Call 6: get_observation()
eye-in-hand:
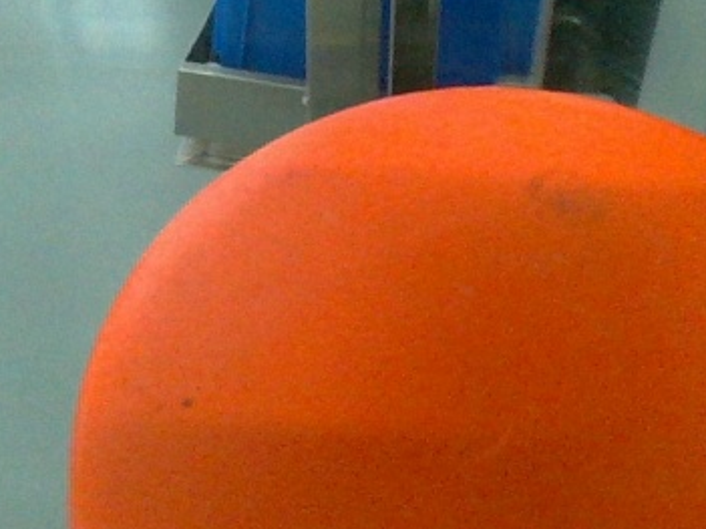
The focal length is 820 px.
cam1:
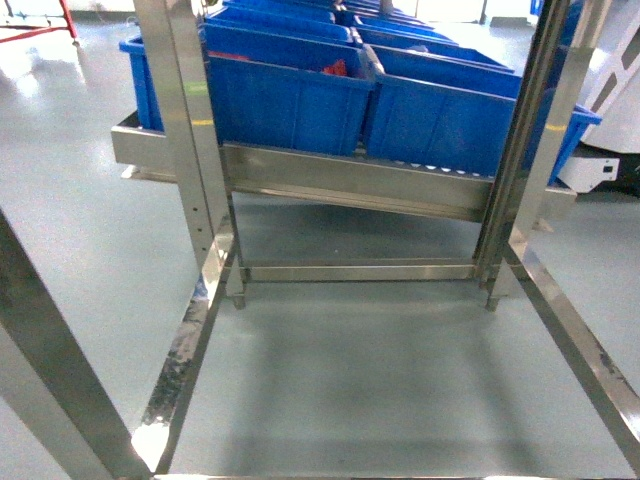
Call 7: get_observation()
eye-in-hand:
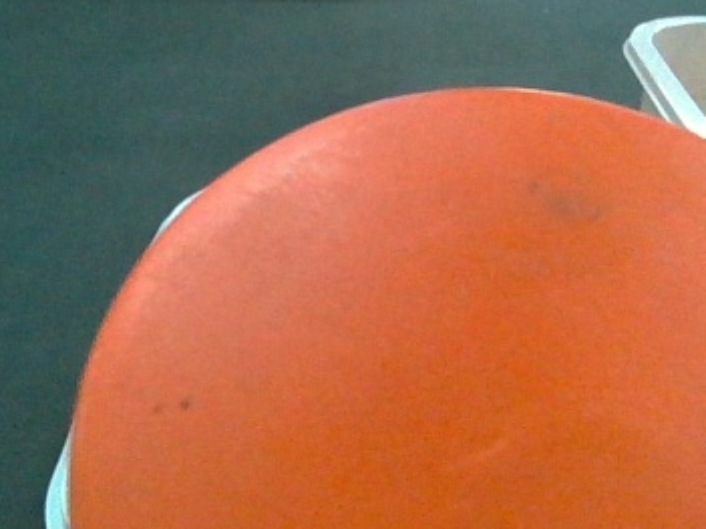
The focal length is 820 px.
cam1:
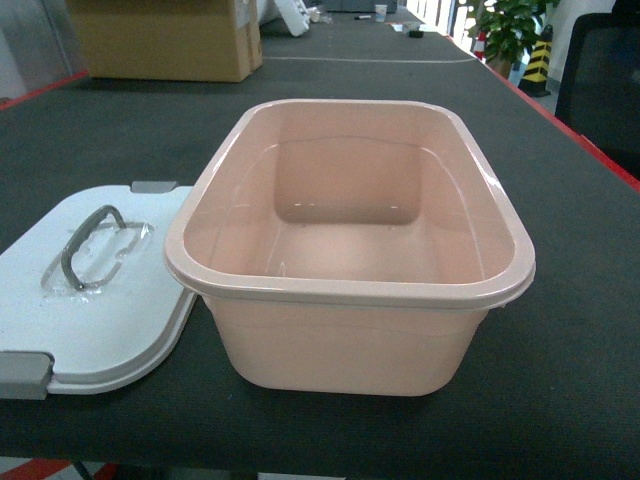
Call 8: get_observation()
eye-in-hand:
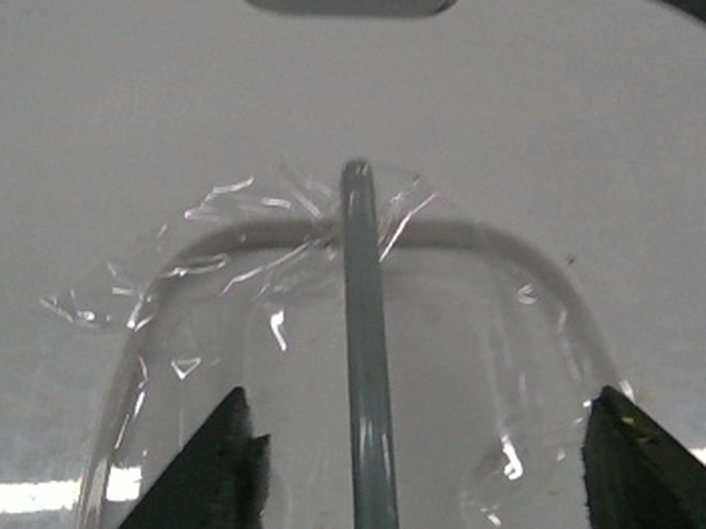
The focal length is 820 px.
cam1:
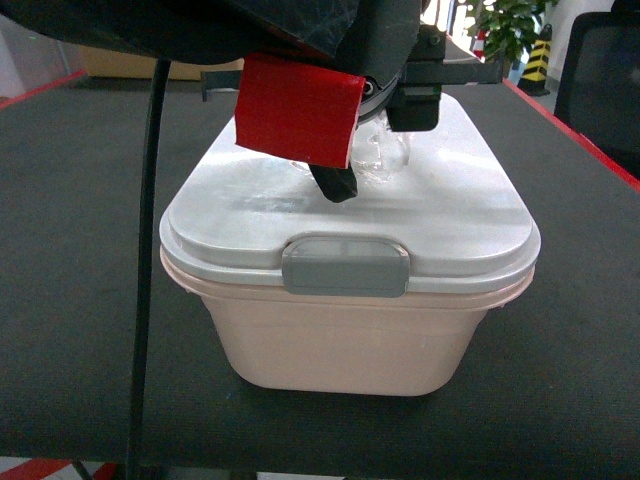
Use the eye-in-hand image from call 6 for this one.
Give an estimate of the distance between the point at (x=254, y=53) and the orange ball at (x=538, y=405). ~0.813 m
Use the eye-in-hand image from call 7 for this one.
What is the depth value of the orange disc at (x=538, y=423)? ~0.067 m
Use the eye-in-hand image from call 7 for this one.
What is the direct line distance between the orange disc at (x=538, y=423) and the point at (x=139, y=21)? ~1.006 m
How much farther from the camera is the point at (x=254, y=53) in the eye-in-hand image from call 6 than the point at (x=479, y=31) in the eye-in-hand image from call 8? 0.615 m
